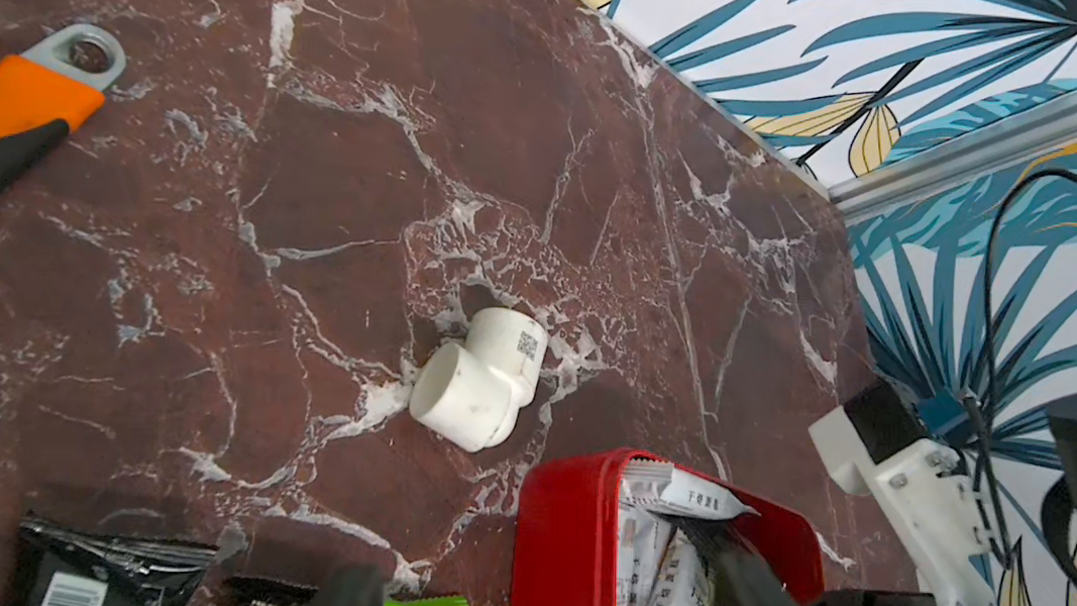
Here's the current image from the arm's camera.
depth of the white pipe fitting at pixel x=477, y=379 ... 29 cm
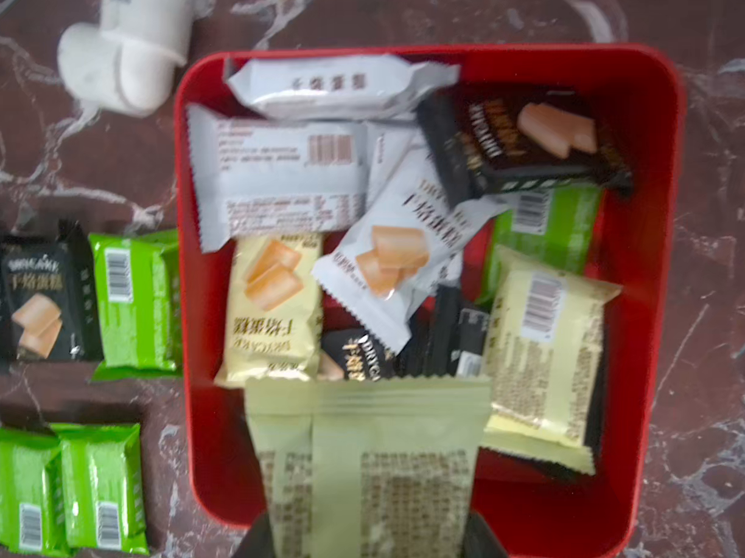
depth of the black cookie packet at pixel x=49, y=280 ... 22 cm
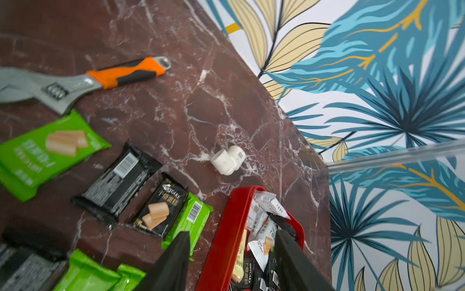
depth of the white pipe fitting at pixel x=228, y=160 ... 29 cm
